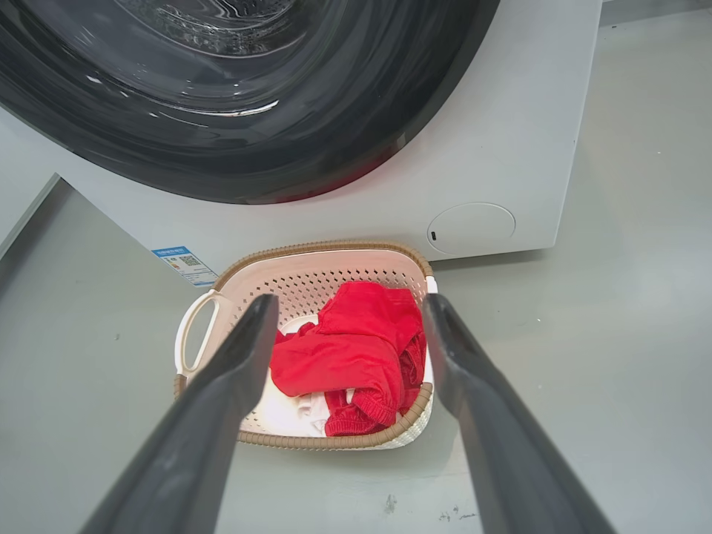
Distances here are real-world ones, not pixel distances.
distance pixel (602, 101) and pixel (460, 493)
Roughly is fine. Approx. 74 cm
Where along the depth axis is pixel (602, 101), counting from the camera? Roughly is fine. Approx. 70 cm
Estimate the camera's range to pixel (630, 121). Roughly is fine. Approx. 65 cm
